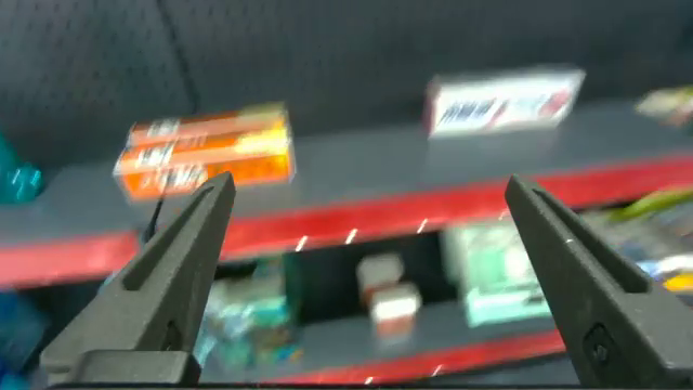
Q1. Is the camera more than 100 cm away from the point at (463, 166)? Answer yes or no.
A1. No.

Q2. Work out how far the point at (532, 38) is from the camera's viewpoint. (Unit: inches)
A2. The camera is 24.1 in from the point at (532, 38).

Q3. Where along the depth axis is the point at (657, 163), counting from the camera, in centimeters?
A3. It's 39.0 cm away.

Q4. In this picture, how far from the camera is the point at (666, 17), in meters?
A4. Depth: 0.636 m.

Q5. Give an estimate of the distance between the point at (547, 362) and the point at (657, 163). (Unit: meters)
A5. Straight line: 0.828 m.

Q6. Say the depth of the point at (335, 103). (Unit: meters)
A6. The camera is 0.564 m from the point at (335, 103).

